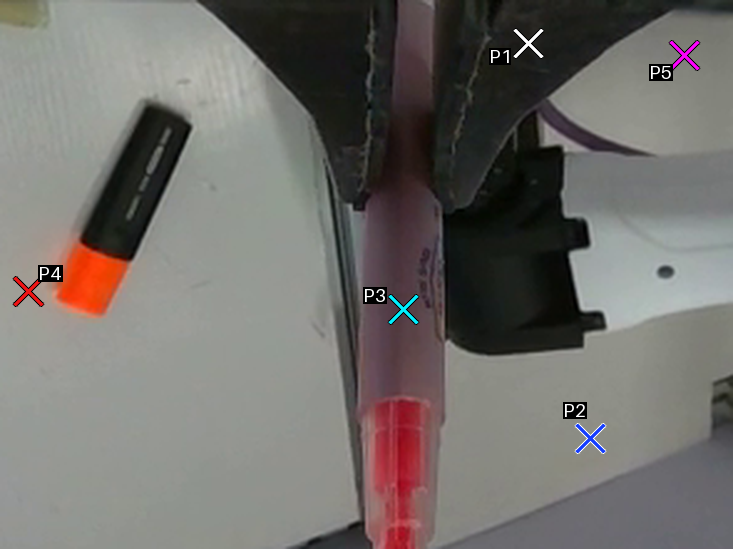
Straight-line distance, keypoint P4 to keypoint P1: forty-three centimetres.
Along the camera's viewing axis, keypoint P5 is fifty-eight centimetres out.
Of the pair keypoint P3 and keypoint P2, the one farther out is keypoint P2.
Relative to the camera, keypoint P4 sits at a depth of forty-seven centimetres.
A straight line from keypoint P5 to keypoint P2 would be twenty-seven centimetres long.
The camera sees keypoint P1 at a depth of nine centimetres.
